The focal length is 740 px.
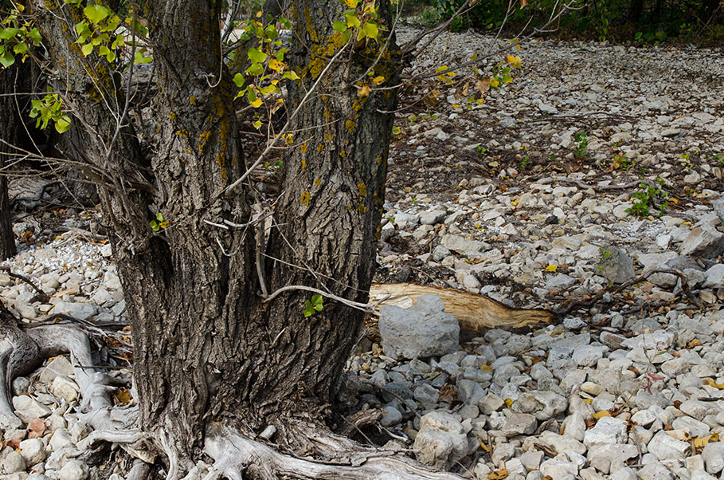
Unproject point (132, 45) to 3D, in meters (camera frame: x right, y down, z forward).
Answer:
(-0.74, -0.63, 2.36)

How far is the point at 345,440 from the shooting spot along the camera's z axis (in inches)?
114

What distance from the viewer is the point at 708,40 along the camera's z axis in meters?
10.7

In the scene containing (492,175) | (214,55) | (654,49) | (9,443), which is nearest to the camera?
(214,55)

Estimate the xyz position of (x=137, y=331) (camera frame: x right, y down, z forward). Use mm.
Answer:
(-894, 362, 2863)

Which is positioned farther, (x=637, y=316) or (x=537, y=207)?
(x=537, y=207)

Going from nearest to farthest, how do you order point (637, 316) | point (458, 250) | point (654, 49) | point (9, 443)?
point (9, 443) → point (637, 316) → point (458, 250) → point (654, 49)

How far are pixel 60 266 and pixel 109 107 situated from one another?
2987mm

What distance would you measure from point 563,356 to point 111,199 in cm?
232

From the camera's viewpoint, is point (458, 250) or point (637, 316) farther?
point (458, 250)

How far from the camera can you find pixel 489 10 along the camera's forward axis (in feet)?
38.9

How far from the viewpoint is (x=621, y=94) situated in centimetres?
850

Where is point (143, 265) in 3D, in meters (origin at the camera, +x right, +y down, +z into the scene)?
(-0.82, 0.10, 2.70)

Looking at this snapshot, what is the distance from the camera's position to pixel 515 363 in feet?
12.2

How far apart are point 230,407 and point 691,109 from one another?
21.6 feet

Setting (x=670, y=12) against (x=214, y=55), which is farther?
(x=670, y=12)

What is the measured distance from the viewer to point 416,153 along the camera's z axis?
7163 mm

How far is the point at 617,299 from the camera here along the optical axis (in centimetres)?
436

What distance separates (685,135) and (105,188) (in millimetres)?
5941

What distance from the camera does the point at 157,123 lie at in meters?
2.57

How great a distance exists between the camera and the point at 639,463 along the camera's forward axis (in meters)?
2.95

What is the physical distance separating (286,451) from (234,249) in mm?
845

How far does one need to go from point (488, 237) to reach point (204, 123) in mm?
3191
